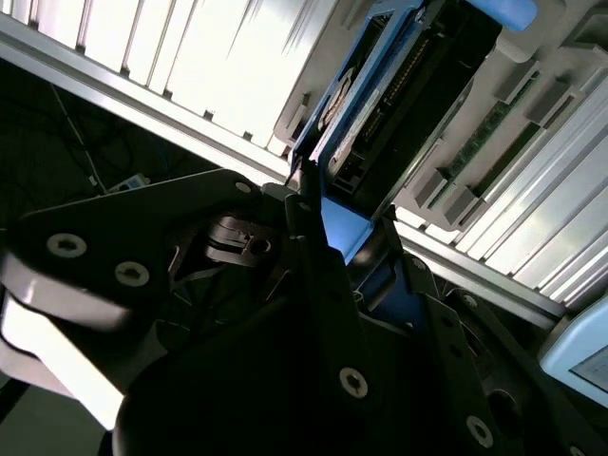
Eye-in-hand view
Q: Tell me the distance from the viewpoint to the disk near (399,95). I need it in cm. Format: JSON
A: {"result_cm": 12.9}
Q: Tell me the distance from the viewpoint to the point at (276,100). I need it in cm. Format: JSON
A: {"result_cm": 33.3}
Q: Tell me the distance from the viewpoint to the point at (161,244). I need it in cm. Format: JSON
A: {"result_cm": 7.7}
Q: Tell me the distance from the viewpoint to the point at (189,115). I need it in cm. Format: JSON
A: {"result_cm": 34.3}
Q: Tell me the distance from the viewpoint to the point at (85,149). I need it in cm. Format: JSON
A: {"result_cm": 124.3}
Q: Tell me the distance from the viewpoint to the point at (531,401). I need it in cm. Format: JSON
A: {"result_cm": 9.1}
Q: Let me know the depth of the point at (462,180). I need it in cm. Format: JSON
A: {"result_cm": 35.0}
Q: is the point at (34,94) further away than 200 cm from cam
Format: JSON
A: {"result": false}
